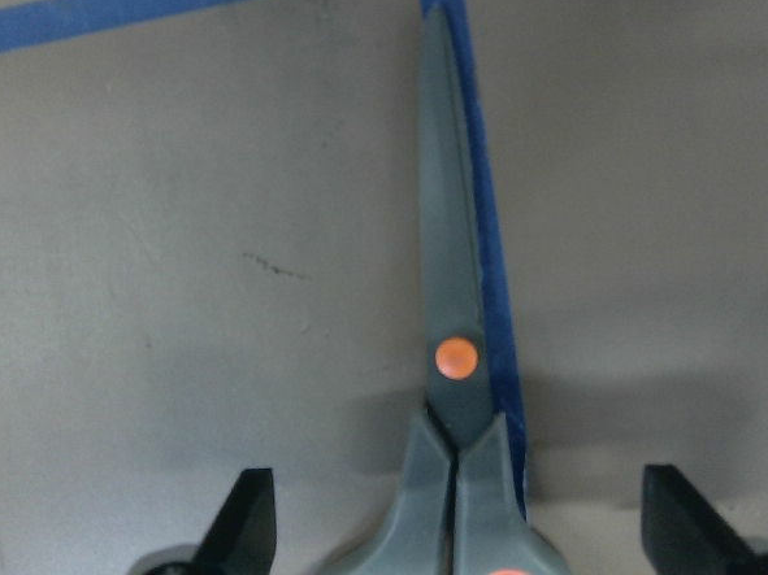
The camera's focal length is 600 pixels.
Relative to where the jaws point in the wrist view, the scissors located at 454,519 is 0.007 m down.
